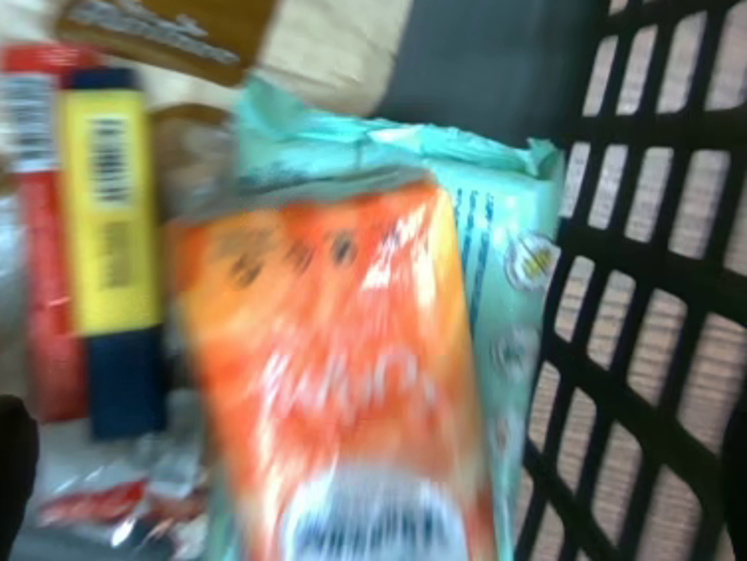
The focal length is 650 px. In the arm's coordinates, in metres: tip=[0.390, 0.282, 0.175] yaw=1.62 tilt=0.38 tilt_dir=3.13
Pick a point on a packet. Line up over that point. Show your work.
Packet: pixel (320, 282)
Where the gripper would land: (360, 383)
Error right in the picture ≈ -0.007 m
Error up in the picture ≈ 0.018 m
Picture right, in the arm's axes = (cos(yaw), sin(yaw)) = (cos(1.62), sin(1.62)) = (-0.049, 0.999)
Picture up, in the arm's axes = (-sin(yaw), cos(yaw)) = (-0.999, -0.049)
Move = error right · picture right + error up · picture up = -0.007 · (-0.049, 0.999) + 0.018 · (-0.999, -0.049) = (-0.018, -0.008) m
Target = tip + move = (0.390, 0.282) + (-0.018, -0.008) = (0.372, 0.274) m
Distance to move = √((-0.018)² + (-0.008)²) = 0.01970 m
Lined up before the move (within 0.02 m)? 0.01970 < 0.02, so yes
